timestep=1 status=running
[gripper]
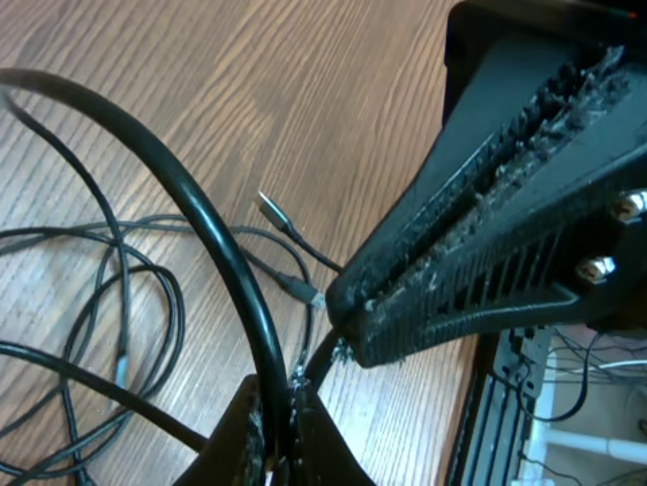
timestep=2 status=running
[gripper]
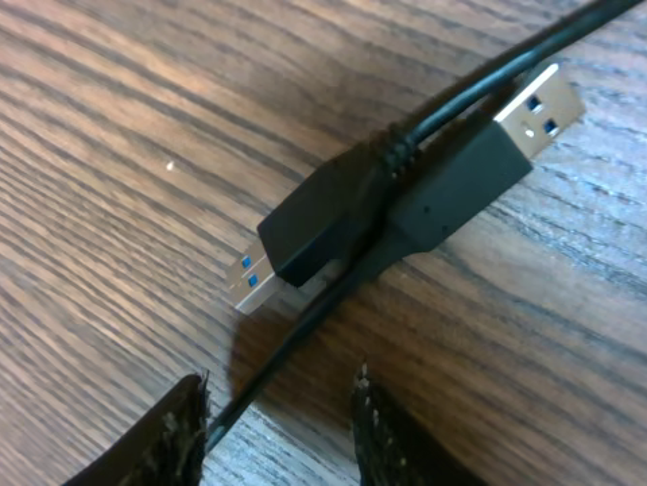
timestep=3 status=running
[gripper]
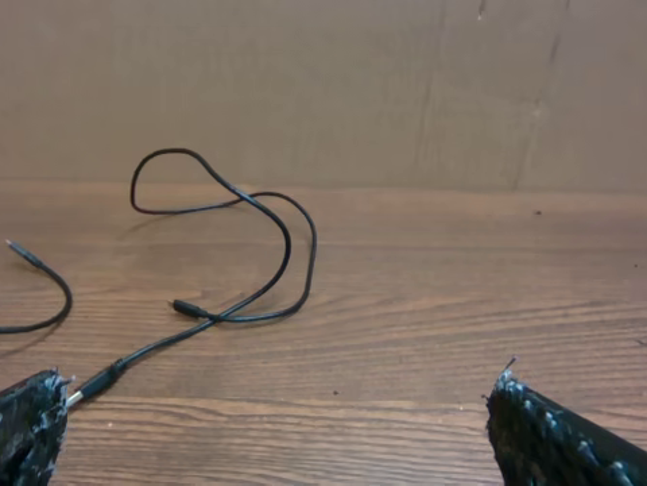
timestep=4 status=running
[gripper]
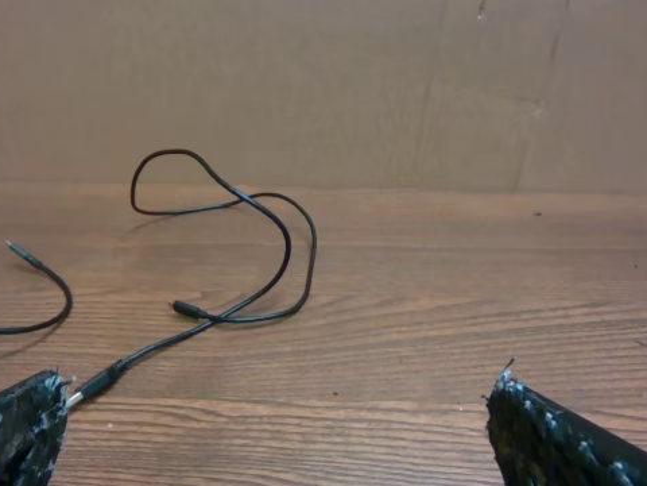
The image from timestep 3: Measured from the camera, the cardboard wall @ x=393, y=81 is 56.5 cm away.
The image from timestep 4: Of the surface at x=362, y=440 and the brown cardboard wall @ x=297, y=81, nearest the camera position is the surface at x=362, y=440.
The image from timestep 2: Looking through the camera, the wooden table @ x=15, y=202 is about 11.4 cm away.
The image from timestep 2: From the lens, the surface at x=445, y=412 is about 9.3 cm away.
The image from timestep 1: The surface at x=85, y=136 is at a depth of 31.6 cm.
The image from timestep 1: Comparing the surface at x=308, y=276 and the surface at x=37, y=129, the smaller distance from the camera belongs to the surface at x=37, y=129.
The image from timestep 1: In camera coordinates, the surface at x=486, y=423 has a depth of 42.9 cm.
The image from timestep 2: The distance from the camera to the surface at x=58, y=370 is 11.5 cm.
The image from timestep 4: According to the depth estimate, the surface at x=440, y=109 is 58.6 cm from the camera.
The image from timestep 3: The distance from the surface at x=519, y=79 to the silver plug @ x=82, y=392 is 58.8 cm.
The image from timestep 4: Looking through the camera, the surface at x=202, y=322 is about 35.9 cm away.
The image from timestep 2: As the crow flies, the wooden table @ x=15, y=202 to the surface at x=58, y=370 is 4.8 cm.
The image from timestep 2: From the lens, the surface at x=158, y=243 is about 10.5 cm away.
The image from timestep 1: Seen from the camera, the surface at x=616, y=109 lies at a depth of 8.7 cm.
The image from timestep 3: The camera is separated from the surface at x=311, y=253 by 46.4 cm.
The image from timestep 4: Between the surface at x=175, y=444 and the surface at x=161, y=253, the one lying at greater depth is the surface at x=161, y=253.
